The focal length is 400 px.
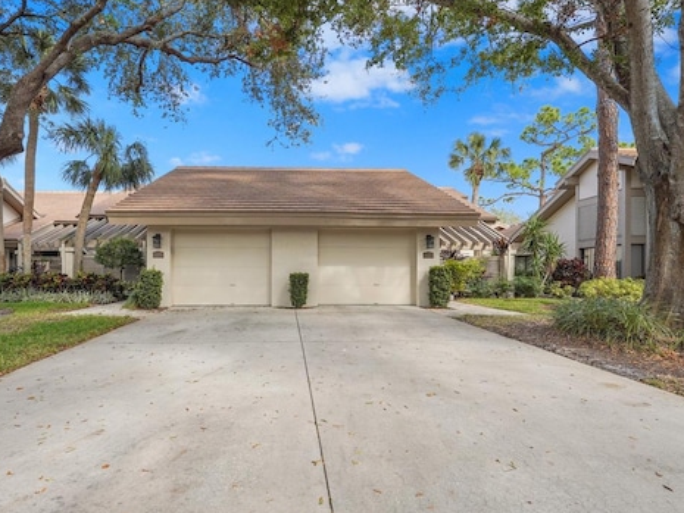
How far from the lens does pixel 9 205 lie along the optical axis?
19.6m

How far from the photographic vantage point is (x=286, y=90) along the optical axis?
11.4 metres

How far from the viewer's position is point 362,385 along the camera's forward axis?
459 centimetres

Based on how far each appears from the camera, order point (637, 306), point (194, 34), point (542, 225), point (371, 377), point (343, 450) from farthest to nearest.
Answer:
1. point (542, 225)
2. point (194, 34)
3. point (637, 306)
4. point (371, 377)
5. point (343, 450)

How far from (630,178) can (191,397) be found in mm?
19594

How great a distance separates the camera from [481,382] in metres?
4.91

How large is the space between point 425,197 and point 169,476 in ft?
39.4

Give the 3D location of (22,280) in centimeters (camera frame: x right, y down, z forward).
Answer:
(-1223, 89, 1387)

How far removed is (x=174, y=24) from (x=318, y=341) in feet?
32.3

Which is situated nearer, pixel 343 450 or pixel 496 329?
pixel 343 450

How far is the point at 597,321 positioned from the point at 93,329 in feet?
30.7

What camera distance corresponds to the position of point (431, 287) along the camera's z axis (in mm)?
12504

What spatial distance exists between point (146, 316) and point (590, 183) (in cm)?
1976

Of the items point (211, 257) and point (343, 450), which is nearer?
point (343, 450)

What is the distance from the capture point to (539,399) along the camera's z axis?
442 centimetres

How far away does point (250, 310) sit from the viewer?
11.1 m

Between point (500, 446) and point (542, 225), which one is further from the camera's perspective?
point (542, 225)

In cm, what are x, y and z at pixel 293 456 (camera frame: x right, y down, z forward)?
(-37, 149, 286)

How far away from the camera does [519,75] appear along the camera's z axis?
30.4 feet

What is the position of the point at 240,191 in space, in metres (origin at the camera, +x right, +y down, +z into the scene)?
(-3.36, -2.09, 12.72)

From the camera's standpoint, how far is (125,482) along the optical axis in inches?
94.5

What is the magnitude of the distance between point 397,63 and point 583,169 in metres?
14.5

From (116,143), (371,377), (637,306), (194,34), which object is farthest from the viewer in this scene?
(116,143)
